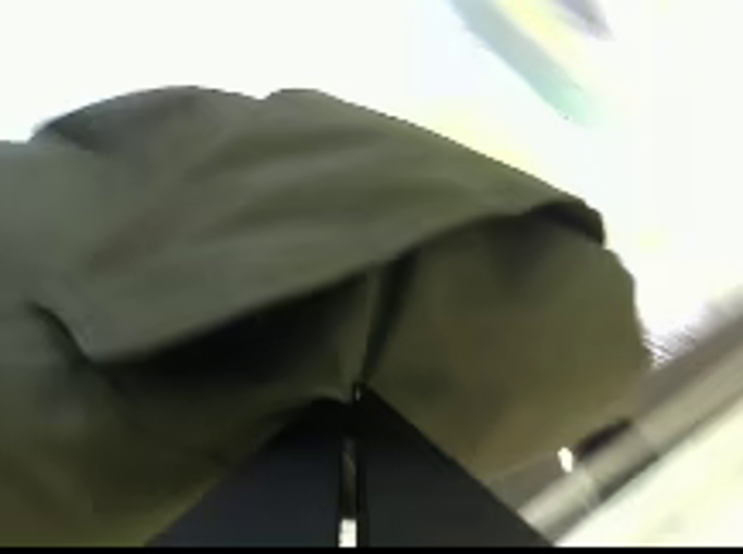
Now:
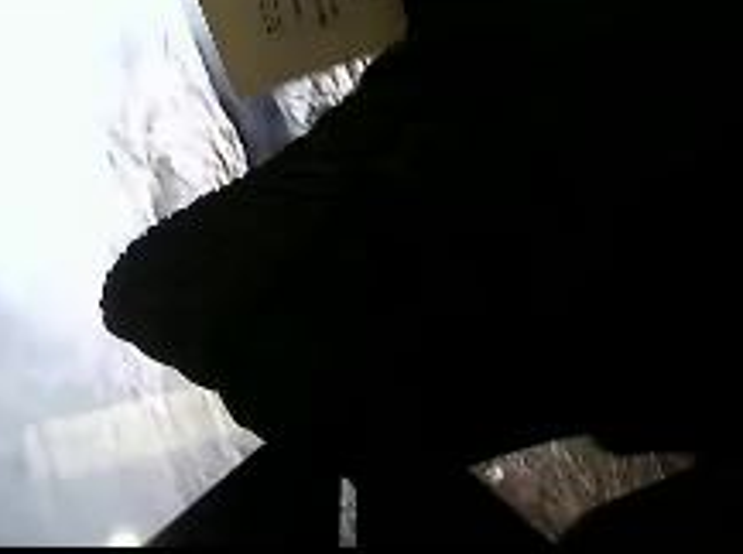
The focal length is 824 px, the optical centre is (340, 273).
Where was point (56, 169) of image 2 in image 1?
out of view
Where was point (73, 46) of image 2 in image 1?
out of view
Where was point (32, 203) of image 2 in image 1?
out of view
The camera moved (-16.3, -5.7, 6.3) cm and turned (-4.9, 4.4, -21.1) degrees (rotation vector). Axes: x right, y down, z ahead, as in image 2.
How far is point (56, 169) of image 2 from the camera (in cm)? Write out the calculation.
Same point in image 1: out of view, so can't triangulate
Depth by eye ≈ 25.3 cm
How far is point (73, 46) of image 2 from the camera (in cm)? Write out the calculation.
Same point in image 1: out of view, so can't triangulate
Depth by eye ≈ 25.0 cm
